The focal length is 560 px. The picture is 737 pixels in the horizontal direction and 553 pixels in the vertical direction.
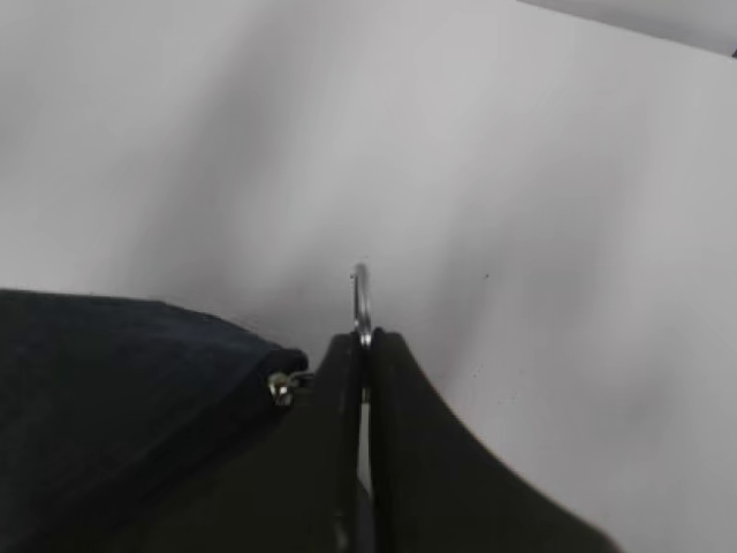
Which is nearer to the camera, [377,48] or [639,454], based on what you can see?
[639,454]

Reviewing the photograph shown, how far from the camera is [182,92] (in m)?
0.304

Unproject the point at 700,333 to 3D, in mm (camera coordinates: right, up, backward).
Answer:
(139, -33, -241)

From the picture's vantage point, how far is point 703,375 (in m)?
0.235

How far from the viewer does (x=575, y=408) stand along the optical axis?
9.27 inches

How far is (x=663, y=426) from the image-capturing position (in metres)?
0.230

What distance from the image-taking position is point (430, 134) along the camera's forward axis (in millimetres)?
281

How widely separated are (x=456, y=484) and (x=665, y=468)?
19.7 centimetres

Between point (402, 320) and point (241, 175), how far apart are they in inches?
4.31

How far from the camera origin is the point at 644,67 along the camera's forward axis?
0.936ft

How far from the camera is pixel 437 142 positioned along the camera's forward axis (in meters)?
0.280

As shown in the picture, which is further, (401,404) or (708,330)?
(708,330)

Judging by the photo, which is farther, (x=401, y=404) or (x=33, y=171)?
(x=33, y=171)

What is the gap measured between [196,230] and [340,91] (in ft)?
0.336

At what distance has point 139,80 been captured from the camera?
1.017 ft

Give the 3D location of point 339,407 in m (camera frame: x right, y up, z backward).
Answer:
(-0.005, -0.023, -0.087)

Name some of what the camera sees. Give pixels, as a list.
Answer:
- bag [114, 391]

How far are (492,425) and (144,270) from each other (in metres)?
0.176
